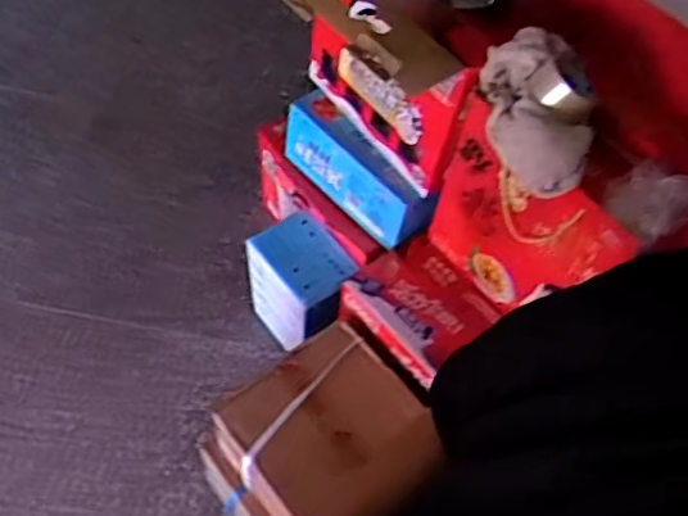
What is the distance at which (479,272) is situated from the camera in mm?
1337

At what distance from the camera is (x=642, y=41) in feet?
3.635

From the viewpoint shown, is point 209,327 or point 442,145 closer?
point 442,145

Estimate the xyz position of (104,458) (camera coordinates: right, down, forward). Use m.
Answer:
(-0.489, 0.410, 1.474)

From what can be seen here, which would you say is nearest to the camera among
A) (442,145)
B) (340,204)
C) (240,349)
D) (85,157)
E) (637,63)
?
(637,63)

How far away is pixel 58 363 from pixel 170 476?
36.3 centimetres

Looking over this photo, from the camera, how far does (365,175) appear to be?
131.1 centimetres

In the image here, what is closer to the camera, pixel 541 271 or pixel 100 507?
pixel 541 271

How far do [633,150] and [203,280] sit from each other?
1.034m

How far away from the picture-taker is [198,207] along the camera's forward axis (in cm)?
183.0

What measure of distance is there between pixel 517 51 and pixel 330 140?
400 mm

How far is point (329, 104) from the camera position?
4.488ft

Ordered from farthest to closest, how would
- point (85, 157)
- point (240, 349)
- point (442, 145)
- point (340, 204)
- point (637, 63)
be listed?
point (85, 157)
point (240, 349)
point (340, 204)
point (442, 145)
point (637, 63)

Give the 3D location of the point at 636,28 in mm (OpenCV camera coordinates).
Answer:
(447, -351, 1106)

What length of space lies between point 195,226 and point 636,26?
110.8 cm

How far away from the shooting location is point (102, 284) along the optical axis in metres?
1.685

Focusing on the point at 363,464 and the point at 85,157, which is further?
the point at 85,157

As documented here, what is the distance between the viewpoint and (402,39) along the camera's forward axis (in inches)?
41.59

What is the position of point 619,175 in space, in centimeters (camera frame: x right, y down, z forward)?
(40.0, -12.0, 104.9)

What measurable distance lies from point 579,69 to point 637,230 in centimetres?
27.5

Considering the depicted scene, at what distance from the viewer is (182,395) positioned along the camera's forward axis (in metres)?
1.564

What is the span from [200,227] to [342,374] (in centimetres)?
69.3

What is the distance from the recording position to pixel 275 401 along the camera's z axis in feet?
4.045
